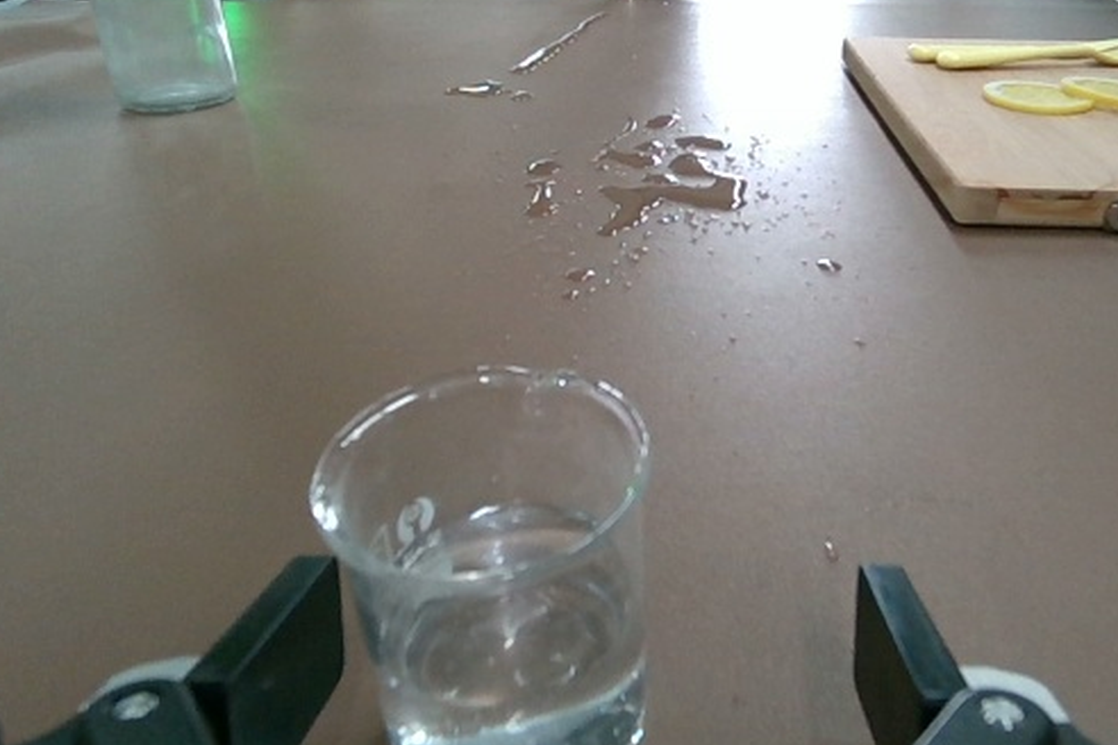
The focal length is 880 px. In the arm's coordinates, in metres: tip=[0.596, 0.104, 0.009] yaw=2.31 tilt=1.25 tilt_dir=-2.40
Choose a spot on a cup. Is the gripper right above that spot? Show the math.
Cup: at (473, 505)
Spot straight below the gripper: (606, 580)
Error right in the picture ~ -0.028 m
Error up in the picture ~ 0.017 m
Picture right, in the arm's axes = (cos(yaw), sin(yaw)) = (cos(2.31), sin(2.31)) = (-0.674, 0.739)
Picture up, in the arm's axes = (-sin(yaw), cos(yaw)) = (-0.739, -0.674)
Move = error right * picture right + error up * picture up = -0.028 * (-0.674, 0.739) + 0.017 * (-0.739, -0.674) = (0.006, -0.032) m
New position = tip + move = (0.596, 0.104) + (0.006, -0.032) = (0.602, 0.072) m
Distance to move = sqrt(0.006**2 + (-0.032)**2) = 0.033 m
Lined up (within 0.02 m)? 0.033 >= 0.02, so no
